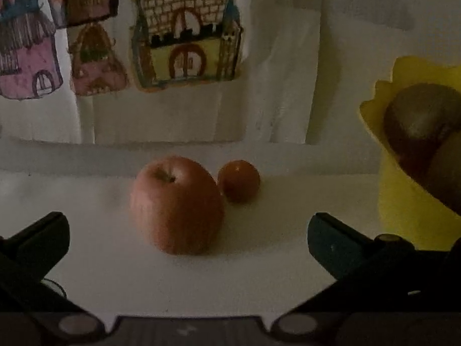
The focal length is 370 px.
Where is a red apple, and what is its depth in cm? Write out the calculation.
Location: (178, 207)
Opposite edges: (176, 156), (176, 253)
Apparent span = 253 - 156 = 97 px
Physical span ~ 6.6 cm
Distance = focal length * physical span / apparent span = 370 * 6.6 / 97 = 25.2 cm
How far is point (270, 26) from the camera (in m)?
0.256
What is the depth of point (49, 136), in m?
0.317
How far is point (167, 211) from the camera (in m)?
0.230
